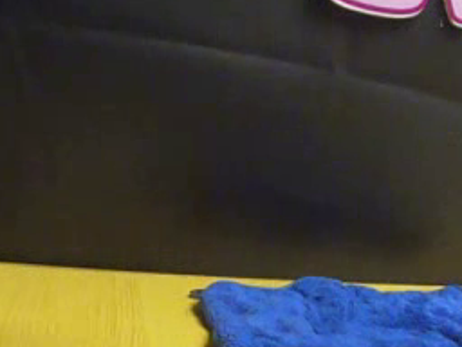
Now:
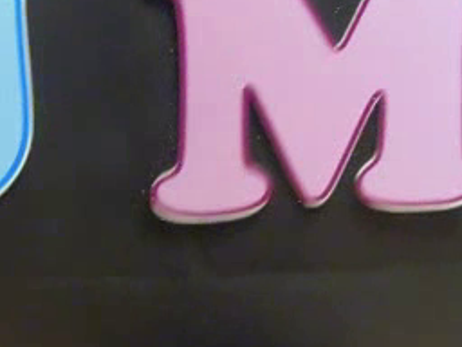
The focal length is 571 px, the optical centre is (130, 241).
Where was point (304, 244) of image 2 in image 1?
[432, 67]
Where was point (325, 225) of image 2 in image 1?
[458, 50]
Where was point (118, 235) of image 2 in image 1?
[270, 12]
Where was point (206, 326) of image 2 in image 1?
[329, 141]
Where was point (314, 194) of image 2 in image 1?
[461, 16]
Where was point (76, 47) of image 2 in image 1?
out of view
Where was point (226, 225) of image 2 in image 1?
[381, 22]
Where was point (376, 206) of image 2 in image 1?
out of view
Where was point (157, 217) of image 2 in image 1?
out of view
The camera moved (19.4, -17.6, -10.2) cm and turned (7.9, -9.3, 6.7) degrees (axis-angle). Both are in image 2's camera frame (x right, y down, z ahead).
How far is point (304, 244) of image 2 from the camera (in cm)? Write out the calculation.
Match in image 1: (432, 67)
Lens distortion: too large to triangulate
Depth by eye ≈ 58.0 cm
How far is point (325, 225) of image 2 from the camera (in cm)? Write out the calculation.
Match in image 1: (458, 50)
Lens distortion: too large to triangulate
Depth by eye ≈ 56.9 cm
